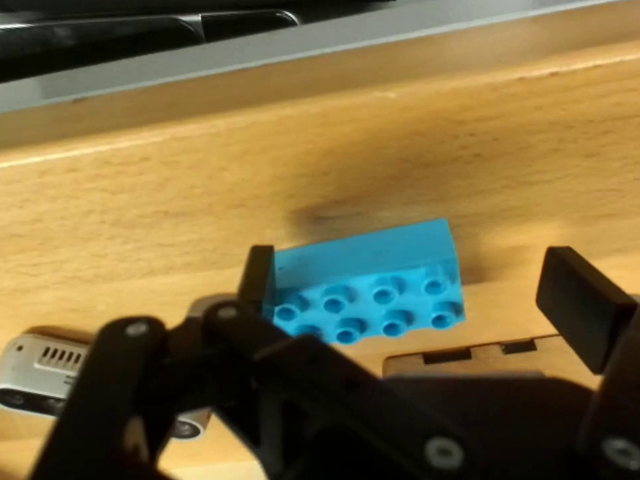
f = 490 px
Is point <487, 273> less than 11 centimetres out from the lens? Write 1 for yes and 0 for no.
0
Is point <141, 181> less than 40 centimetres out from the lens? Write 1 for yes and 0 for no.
1
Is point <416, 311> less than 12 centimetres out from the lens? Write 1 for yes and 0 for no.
0
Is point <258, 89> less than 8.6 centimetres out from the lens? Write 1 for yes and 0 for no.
0
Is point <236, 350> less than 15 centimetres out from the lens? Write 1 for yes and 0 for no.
1
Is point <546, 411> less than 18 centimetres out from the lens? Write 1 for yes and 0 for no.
1
